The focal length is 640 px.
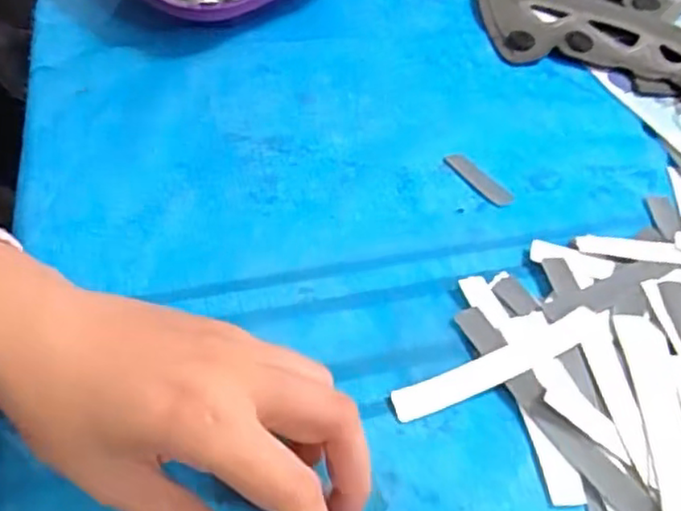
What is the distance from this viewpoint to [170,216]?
34.5 cm

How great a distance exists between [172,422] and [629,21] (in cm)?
46.3

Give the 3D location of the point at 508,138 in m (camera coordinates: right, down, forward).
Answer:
(0.103, -0.074, 0.406)

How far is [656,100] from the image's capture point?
1.459 feet

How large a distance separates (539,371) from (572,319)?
36 millimetres

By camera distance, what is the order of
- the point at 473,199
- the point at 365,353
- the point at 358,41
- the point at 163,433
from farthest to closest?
the point at 358,41
the point at 473,199
the point at 365,353
the point at 163,433

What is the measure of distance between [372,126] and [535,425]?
8.18 inches

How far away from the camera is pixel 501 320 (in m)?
0.311

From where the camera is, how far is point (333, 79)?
0.433 meters

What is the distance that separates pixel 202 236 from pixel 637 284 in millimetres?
220

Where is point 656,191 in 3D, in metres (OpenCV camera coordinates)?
(0.183, -0.039, 0.390)

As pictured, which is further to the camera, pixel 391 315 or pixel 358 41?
pixel 358 41

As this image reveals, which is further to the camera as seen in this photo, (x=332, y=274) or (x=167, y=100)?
(x=167, y=100)

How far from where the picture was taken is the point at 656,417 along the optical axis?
28.6 centimetres

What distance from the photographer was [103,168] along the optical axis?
0.360 m

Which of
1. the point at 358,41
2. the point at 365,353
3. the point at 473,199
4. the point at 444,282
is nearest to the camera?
the point at 365,353

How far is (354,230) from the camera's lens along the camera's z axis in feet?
1.142

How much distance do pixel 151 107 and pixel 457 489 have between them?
0.283 meters

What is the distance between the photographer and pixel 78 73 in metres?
0.411

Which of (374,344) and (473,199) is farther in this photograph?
(473,199)

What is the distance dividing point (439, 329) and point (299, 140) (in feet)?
0.503

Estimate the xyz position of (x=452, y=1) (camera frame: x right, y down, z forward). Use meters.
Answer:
(0.090, -0.206, 0.514)

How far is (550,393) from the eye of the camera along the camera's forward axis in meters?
0.284
